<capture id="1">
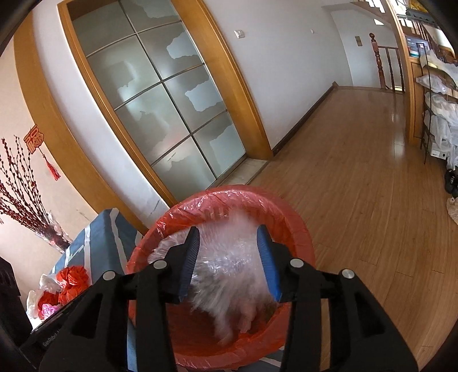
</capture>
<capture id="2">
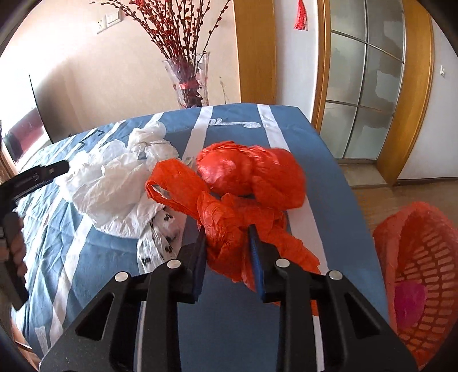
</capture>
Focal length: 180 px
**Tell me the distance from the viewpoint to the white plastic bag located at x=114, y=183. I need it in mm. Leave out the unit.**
165

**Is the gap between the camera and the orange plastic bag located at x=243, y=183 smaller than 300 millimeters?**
yep

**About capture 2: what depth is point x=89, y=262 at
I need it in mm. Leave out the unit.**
135

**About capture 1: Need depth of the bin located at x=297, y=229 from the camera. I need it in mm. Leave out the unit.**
184

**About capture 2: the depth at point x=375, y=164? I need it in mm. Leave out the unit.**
1255

